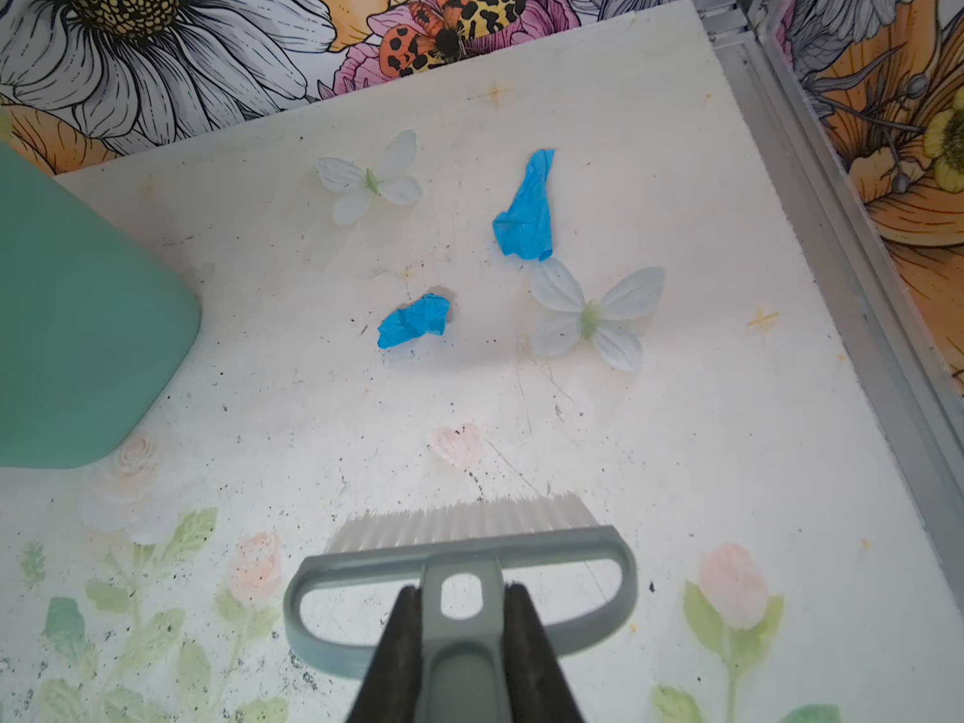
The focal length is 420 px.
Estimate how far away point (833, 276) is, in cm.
32.0
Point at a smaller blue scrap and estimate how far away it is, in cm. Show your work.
Location: (415, 320)
Opposite edges: (378, 328), (448, 310)
Size in the image = sqrt((448 - 378)**2 + (328 - 310)**2) = 72 px
Actual size ~ 5.9 cm
Depth = focal length * actual size / size in the image = 420 * 5.9 / 72 = 34.4 cm
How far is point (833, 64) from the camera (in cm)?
37.8
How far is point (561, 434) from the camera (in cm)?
31.0
